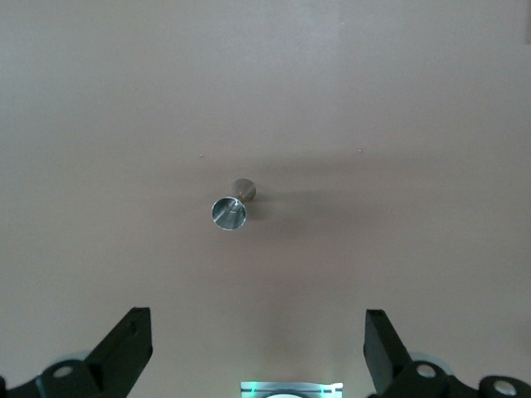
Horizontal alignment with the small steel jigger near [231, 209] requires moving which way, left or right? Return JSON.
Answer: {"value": "left"}
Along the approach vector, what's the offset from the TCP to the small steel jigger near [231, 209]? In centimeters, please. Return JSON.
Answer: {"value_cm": 33.2}
